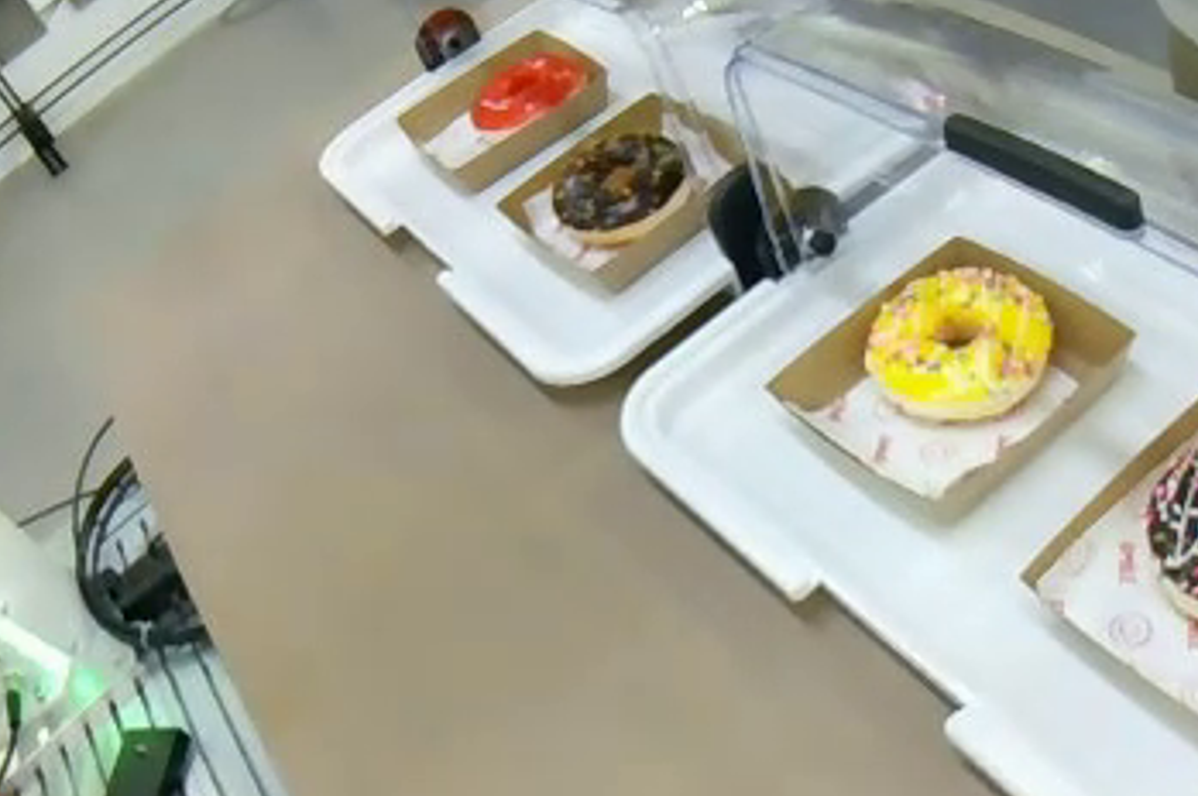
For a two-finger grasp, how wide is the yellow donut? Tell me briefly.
Somewhere near 9.2cm.
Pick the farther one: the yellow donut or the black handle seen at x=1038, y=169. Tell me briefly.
Looks like the yellow donut.
